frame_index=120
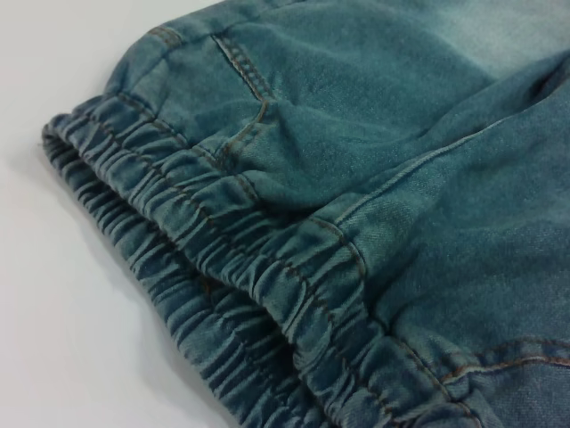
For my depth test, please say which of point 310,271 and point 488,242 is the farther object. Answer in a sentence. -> Point 488,242 is the more distant one.
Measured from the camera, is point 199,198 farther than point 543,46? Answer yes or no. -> No
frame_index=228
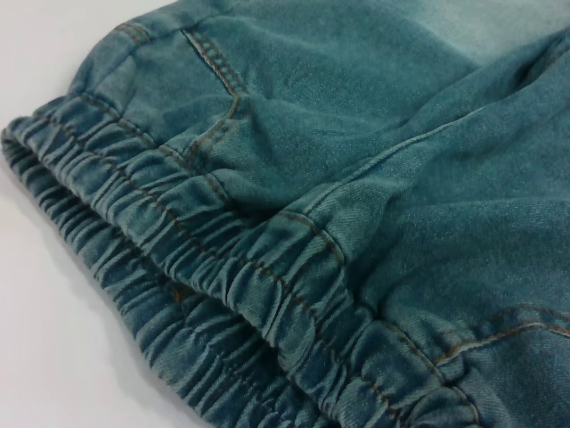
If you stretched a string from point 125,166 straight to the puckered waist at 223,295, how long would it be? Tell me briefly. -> About 73mm apart.
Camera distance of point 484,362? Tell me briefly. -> Roughly 210mm.
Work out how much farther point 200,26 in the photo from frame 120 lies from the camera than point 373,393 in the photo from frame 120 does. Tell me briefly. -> by 115mm
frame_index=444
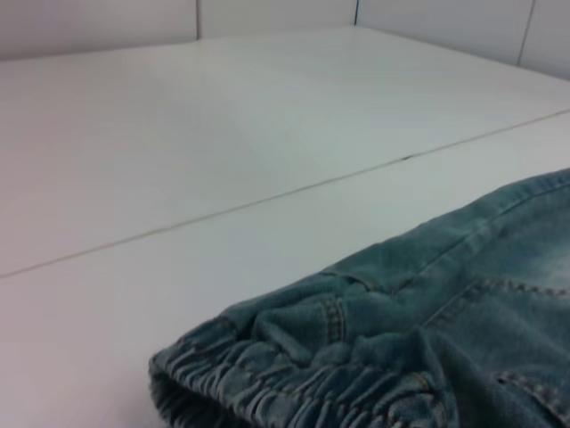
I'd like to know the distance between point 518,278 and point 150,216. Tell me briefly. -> About 284mm, straight-line.
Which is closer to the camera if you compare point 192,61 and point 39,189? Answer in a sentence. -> Pretty sure it's point 39,189.
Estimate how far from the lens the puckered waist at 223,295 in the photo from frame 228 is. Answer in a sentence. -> I'd estimate 202mm.
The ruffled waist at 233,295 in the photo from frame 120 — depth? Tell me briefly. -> Depth: 220mm.
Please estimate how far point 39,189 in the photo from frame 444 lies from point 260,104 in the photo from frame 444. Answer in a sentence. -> It's about 327mm.
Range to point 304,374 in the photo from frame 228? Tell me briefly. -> Roughly 199mm.
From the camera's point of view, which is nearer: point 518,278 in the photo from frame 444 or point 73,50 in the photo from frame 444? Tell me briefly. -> Going with point 518,278 in the photo from frame 444.
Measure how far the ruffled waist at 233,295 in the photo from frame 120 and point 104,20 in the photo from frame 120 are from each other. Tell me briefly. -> Estimated: 200mm.
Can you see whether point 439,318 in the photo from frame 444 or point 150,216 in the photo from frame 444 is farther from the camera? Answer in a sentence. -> Point 150,216 in the photo from frame 444, it's more distant.
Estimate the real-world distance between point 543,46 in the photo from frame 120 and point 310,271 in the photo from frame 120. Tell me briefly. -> Estimated: 294mm.
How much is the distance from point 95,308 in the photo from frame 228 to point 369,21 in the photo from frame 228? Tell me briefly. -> 247mm
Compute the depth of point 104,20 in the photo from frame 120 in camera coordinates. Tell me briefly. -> 324mm from the camera.
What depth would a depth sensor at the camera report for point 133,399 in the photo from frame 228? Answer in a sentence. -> It's about 192mm away.
